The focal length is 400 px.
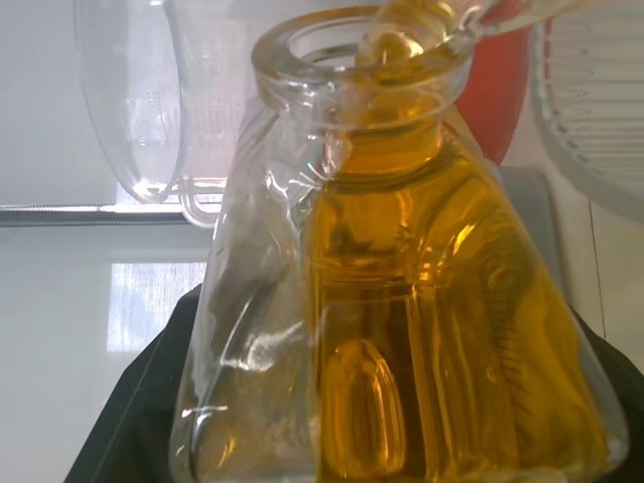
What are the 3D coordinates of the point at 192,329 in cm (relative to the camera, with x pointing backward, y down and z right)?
(-6.8, 1.5, -2.2)

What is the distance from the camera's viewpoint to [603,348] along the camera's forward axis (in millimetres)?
67

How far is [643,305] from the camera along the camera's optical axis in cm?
15.7

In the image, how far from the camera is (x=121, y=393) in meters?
0.06

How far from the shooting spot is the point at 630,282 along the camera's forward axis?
0.16 metres

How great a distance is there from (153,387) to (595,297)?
0.20 meters

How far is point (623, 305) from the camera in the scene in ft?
0.55

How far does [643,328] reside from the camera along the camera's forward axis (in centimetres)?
15.7

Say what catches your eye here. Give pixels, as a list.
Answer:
- square bottle [404, 302]

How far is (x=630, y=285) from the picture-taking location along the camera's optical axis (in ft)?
0.54

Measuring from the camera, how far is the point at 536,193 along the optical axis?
20.7cm

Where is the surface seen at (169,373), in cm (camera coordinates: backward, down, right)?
(-6.4, 2.1, -2.5)
